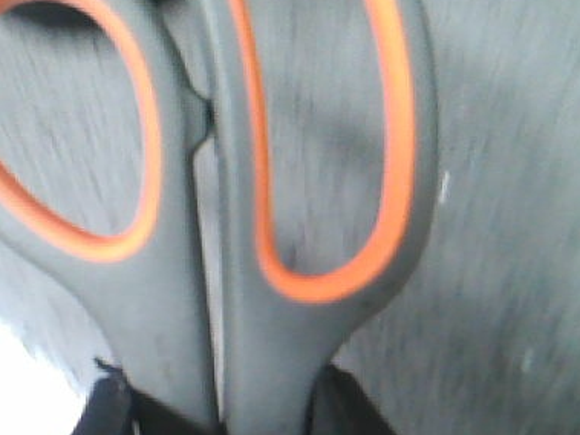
How do the spot at (101, 158) and the spot at (210, 117) compare, which is closer to the camera?
Answer: spot at (210, 117)
Which is closer: the spot at (508, 138), the spot at (179, 412)?
Answer: spot at (179, 412)
Calculate the distance from the spot at (28, 196) to the spot at (91, 238). I need it in cm. Digits only.
Answer: 1.1
What's the distance to the spot at (91, 238) from the camera position in cm? Digits only.
Answer: 11.0
